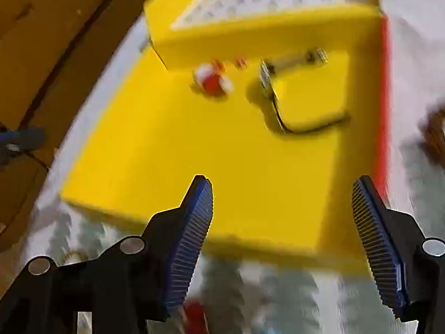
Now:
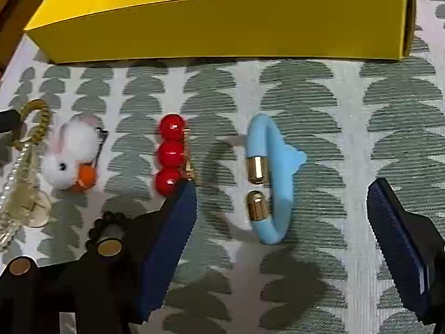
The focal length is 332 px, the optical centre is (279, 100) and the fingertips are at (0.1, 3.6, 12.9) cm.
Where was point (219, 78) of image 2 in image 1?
[230, 275]
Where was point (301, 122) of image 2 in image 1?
[292, 326]
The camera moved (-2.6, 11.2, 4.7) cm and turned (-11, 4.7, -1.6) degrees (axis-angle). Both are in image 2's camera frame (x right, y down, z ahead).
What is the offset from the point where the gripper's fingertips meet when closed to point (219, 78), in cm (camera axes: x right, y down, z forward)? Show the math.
Same point in image 1: (230, 275)
Lens distortion: too large to triangulate
Estimated depth: about 22.7 cm
Right of the camera = (x - centre x) * depth / focal length = (219 - 279) * 22.7 / 332 = -4.1 cm
Down from the camera = (y - centre y) * depth / focal length = (78 - 100) * 22.7 / 332 = -1.5 cm
Offset = (right, down, depth) - fingertips = (-4.1, -1.5, 22.7) - (0.1, 3.6, 12.9) = (-4.2, -5.1, 9.8) cm
Would the fingertips close on that exact spot? no
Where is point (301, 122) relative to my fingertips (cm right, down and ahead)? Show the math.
Same point in image 1: (292, 326)
Lens distortion: too large to triangulate
Estimated depth: about 19.5 cm
Right of the camera = (x - centre x) * depth / focal length = (301 - 279) * 19.5 / 332 = 1.3 cm
Down from the camera = (y - centre y) * depth / focal length = (122 - 100) * 19.5 / 332 = 1.3 cm
Offset = (right, down, depth) - fingertips = (1.3, 1.3, 19.5) - (0.1, 3.6, 12.9) = (1.2, -2.3, 6.6) cm
Would the fingertips close on that exact spot? no
